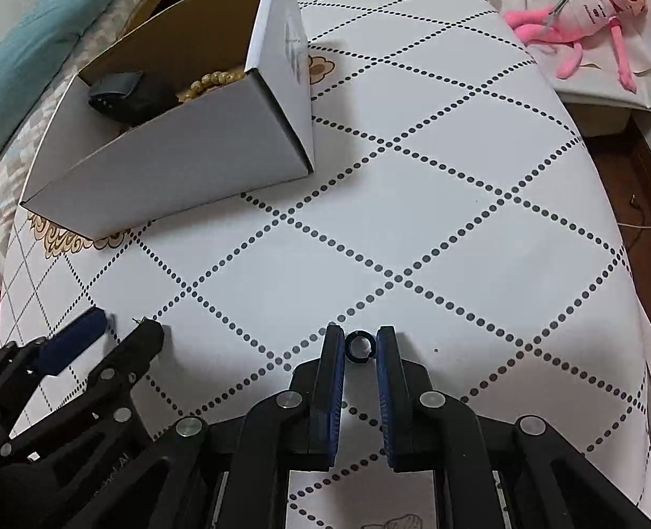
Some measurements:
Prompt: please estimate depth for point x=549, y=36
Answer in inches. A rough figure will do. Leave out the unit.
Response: 16

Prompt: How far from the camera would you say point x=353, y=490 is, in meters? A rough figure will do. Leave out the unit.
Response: 0.12

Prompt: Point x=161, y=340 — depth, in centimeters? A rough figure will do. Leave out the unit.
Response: 16

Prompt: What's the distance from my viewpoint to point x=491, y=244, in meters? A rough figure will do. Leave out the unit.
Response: 0.13

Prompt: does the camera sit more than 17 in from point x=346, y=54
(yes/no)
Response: no

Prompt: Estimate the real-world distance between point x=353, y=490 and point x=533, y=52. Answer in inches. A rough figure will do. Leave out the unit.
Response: 26

